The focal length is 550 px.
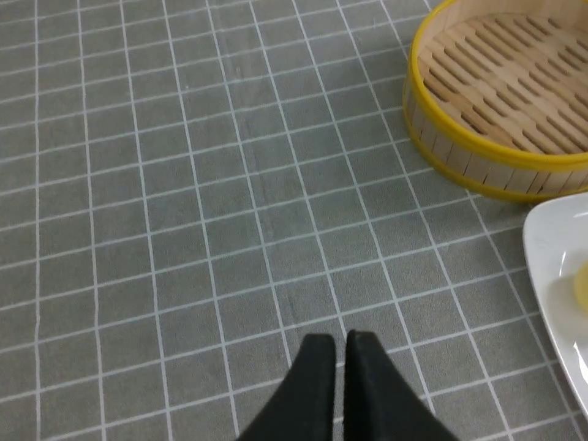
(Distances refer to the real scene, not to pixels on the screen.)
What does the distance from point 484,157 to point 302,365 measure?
0.402 meters

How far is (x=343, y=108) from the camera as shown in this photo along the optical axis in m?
0.560

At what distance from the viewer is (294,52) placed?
1.978ft

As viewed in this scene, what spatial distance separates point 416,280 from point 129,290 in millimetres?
241

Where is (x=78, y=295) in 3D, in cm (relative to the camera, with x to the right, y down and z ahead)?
(-18.0, 6.3, 47.2)

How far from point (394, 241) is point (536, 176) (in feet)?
0.424

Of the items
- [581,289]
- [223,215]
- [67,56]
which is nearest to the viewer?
[581,289]

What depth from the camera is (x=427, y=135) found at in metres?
0.496

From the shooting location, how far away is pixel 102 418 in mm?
420

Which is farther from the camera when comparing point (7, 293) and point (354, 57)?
point (354, 57)

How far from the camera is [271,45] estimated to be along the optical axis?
0.610 meters

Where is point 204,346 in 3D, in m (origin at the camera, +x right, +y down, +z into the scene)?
(-0.071, 0.101, 0.444)

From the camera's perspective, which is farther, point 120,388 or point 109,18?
point 109,18

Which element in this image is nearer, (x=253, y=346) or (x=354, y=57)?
(x=253, y=346)

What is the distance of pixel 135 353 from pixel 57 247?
0.126m

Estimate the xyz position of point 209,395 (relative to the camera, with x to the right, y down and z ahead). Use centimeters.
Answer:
(-6.4, 13.4, 42.5)

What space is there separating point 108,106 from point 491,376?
44.5 cm

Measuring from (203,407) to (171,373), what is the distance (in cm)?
3.7

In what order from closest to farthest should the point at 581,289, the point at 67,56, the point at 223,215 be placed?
1. the point at 581,289
2. the point at 223,215
3. the point at 67,56

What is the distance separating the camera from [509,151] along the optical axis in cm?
44.7

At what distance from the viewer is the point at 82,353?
447mm

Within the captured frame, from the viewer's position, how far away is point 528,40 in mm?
549

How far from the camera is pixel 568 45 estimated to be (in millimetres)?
534
